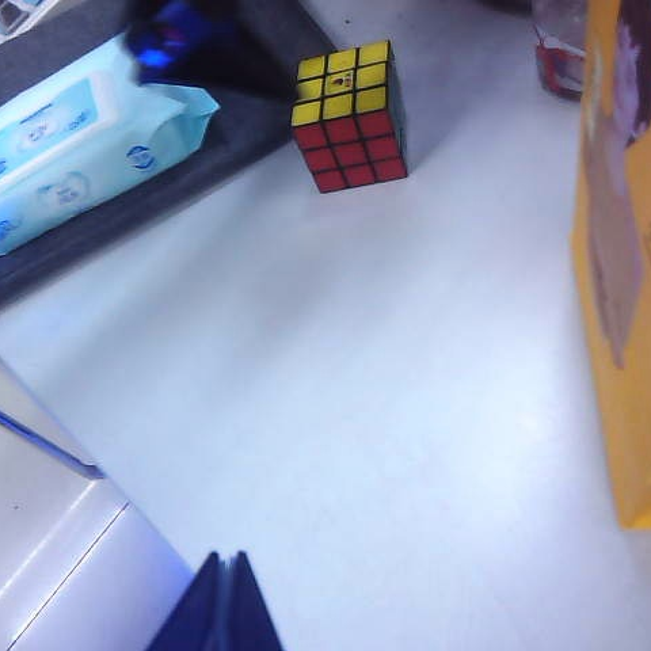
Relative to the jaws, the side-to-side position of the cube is 3.9 centimeters right.
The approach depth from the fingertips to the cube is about 29.8 centimeters.
